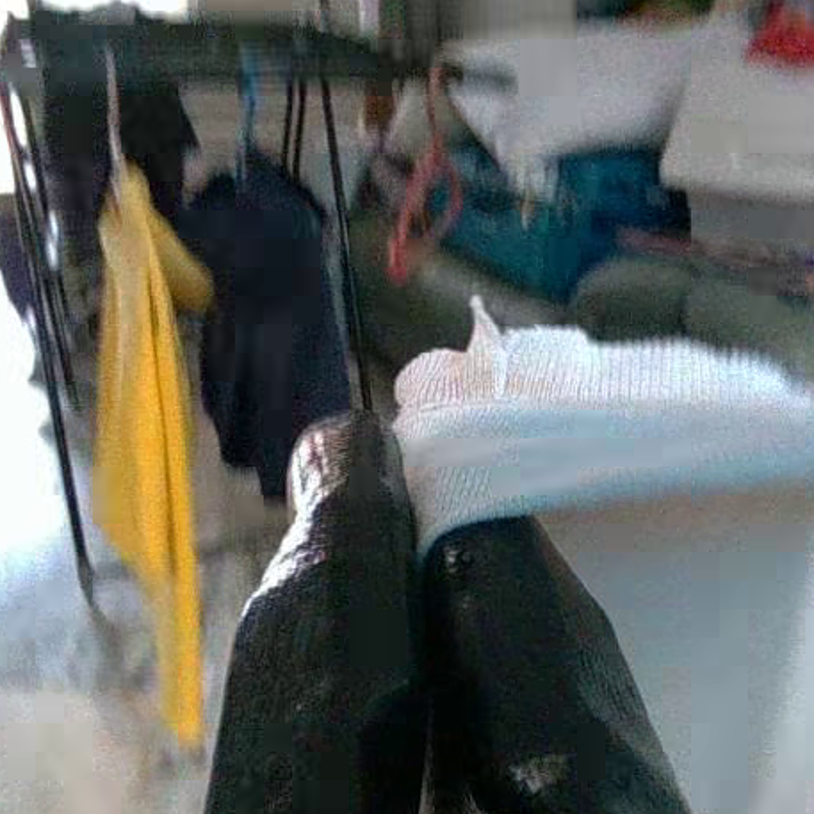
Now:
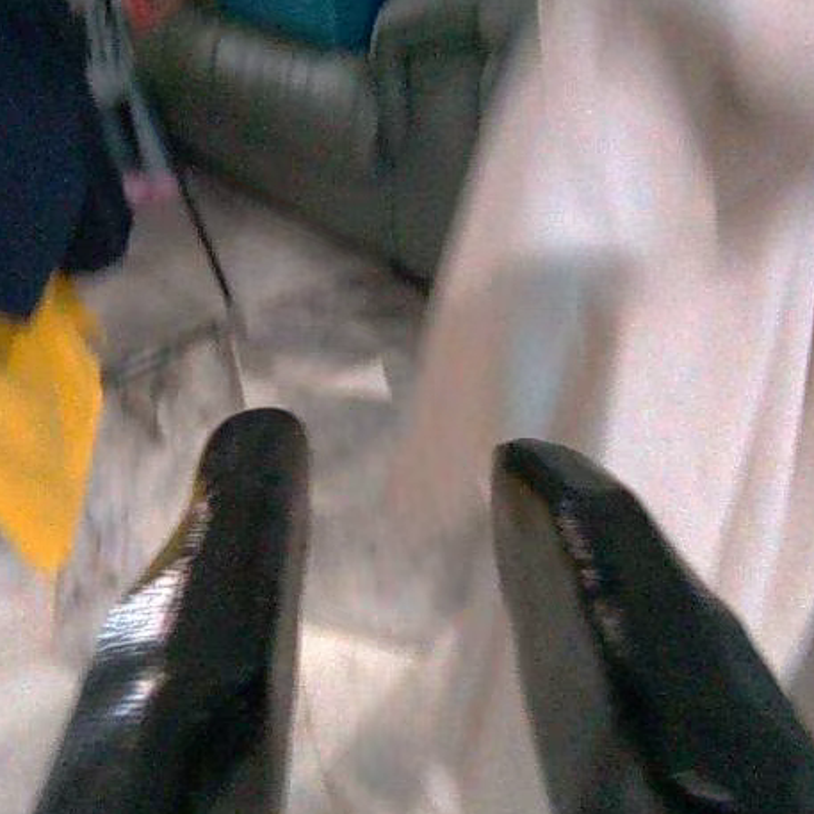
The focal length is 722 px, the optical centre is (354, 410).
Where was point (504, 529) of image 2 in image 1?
on the gripper
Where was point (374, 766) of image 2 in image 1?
out of view
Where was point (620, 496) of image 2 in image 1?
on the gripper
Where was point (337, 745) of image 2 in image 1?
out of view
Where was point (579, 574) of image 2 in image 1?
on the gripper
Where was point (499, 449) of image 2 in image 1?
on the gripper
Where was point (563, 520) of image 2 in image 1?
on the gripper
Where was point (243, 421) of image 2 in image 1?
on the gripper
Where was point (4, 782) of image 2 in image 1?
out of view
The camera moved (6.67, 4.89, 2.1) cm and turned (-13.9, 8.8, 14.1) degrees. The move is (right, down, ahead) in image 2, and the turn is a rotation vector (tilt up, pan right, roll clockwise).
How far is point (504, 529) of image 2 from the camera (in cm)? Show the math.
In image 1: it moves with the camera, so can't triangulate
Estimated depth ≈ 9.4 cm
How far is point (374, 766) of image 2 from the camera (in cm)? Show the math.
In image 1: out of view, so can't triangulate
Estimated depth ≈ 77.9 cm
